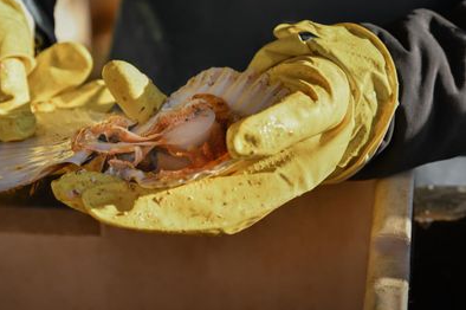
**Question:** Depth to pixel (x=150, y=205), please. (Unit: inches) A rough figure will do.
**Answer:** 31in.

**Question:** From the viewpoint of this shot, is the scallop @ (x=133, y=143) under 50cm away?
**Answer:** no

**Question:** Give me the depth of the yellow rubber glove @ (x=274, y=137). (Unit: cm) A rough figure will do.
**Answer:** 74cm or so.

